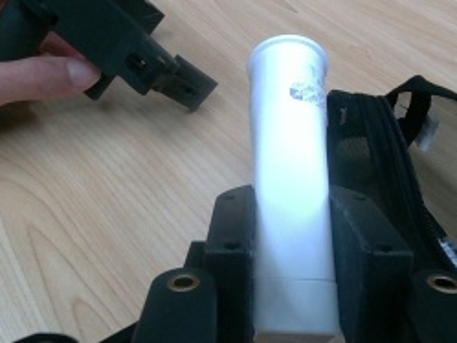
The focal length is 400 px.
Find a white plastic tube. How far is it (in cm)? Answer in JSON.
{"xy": [289, 156], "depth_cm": 11.4}
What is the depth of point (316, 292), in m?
0.09
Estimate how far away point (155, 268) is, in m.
0.20
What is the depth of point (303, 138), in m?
0.12
